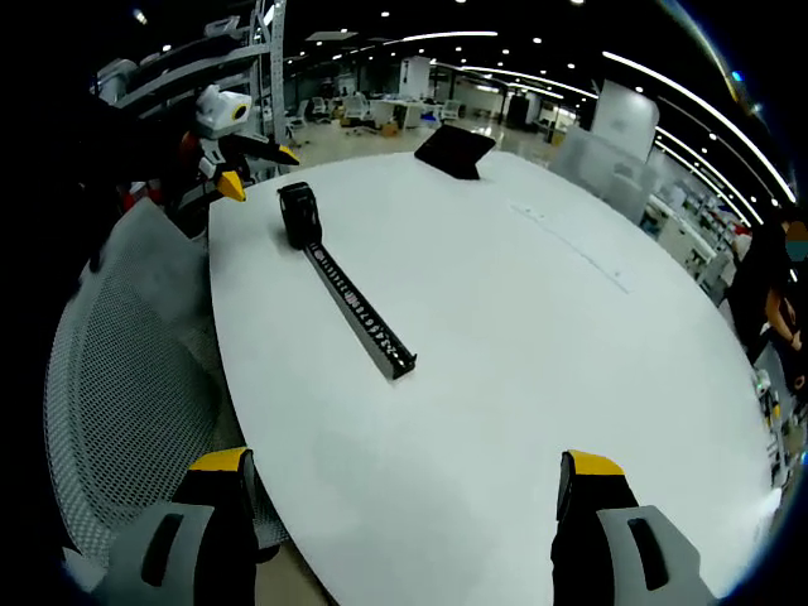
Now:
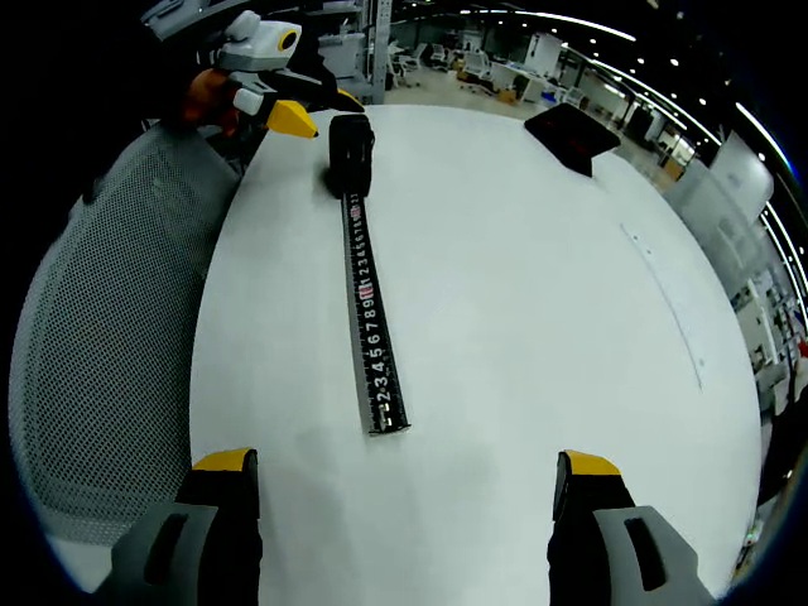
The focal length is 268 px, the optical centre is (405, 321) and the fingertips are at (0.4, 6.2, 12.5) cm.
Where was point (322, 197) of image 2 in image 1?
[287, 251]
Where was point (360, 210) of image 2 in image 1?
[322, 252]
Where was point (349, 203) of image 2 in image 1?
[311, 250]
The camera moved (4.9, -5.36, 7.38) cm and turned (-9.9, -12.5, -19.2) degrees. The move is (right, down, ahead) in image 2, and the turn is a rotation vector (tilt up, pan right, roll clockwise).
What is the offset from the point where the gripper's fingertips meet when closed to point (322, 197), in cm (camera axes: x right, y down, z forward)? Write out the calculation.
Same point in image 1: (287, 251)
Lens distortion: noticeable, but triangulation still works here
Corrected for the turn = (287, 251) rotated by (9.9, 12.5, 19.2) degrees = (382, 179)
Shift in x = 382 - 322 = 60 px
Pixels from centre = 382 - 405 = -23 px
Depth = (focal length * move right - pixels from centre * move ahead) / shift = (268 * 4.9 - (-23) * 7.38) / 60 = (1313.2 - (-169.74)) / 60 = 1482.94 / 60 = 24.7 cm
Right of the camera ≈ -8.6 cm
Down from the camera ≈ -12.9 cm
From the fingertips = (right, down, depth) - fingertips = (-8.6, -12.9, 24.7) - (0.4, 6.2, 12.5) = (-9.0, -19.1, 12.2) cm
Would closing now pinch that exact spot? no
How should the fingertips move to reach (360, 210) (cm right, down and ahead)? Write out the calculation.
Same point in image 1: (322, 252)
Lens distortion: small
Corrected for the turn = (322, 252) rotated by (9.9, 12.5, 19.2) degrees = (414, 189)
Shift in x = 414 - 360 = 54 px
Pixels from centre = 414 - 405 = 9 px
Depth = (focal length * move right - pixels from centre * move ahead) / shift = (268 * 4.9 - 9 * 7.38) / 54 = (1313.2 - 66.42) / 54 = 1246.78 / 54 = 23.1 cm
Right of the camera ≈ -4.2 cm
Down from the camera ≈ -10.3 cm
From the fingertips = (right, down, depth) - fingertips = (-4.2, -10.3, 23.1) - (0.4, 6.2, 12.5) = (-4.6, -16.5, 10.6) cm
Would closing now pinch that exact spot? no
